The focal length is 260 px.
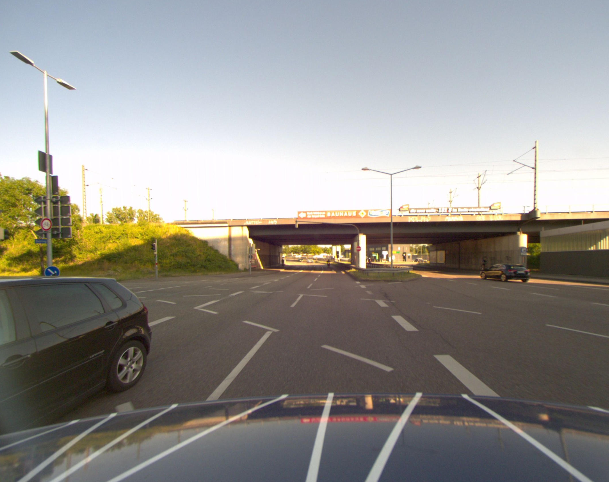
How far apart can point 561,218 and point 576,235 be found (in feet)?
21.0

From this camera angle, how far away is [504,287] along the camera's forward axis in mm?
15259

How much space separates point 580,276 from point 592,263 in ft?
5.28

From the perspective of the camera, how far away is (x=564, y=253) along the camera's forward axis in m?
23.9

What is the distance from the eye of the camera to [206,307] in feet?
32.3

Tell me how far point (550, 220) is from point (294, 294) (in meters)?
33.4

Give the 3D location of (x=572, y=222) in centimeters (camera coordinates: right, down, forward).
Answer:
(3327, -237, 2917)

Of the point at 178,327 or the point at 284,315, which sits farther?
the point at 284,315

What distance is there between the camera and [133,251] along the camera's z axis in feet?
104

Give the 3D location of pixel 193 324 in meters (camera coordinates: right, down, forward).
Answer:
(-2.94, 2.25, 7.20)

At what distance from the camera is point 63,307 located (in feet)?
9.51

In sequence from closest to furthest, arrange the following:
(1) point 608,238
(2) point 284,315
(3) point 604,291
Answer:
(2) point 284,315 → (3) point 604,291 → (1) point 608,238

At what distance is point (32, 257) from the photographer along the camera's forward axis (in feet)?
110

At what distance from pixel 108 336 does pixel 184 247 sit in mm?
32545

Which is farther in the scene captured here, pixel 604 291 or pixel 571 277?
pixel 571 277

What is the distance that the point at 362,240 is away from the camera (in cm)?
3403

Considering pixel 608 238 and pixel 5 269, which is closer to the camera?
pixel 608 238

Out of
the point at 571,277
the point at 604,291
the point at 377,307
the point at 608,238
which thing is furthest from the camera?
the point at 571,277

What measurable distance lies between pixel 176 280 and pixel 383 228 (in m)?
24.8

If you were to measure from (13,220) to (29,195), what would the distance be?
107 inches

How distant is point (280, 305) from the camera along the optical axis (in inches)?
382

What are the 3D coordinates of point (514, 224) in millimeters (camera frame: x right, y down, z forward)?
(26731, -2082, 30615)

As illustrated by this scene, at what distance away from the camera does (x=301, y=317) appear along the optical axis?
7.56 metres
